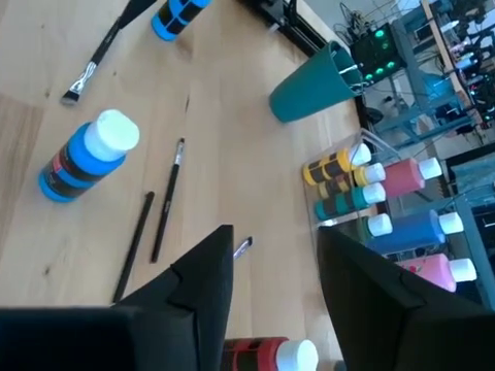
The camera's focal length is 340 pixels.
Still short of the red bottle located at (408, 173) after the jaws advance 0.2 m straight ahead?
Yes.
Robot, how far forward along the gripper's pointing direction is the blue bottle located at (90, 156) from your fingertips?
0.105 m.
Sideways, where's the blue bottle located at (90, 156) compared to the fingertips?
0.109 m to the left.
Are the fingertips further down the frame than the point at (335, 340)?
No.
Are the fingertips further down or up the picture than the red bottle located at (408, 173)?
Down.
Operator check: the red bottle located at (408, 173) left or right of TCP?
Right.
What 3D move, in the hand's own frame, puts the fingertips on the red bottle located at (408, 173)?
0.222 m to the right, 0.102 m down, 0.366 m forward.
